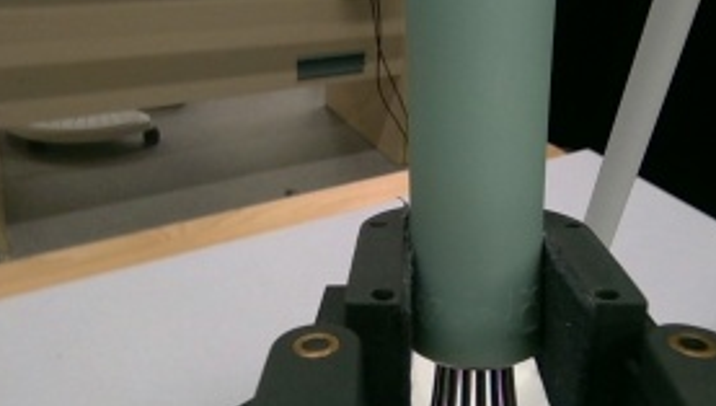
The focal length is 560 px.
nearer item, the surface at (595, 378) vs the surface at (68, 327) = The surface at (595, 378).
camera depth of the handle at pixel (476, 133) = 8.1 cm.
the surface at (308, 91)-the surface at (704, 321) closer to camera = The surface at (704, 321).
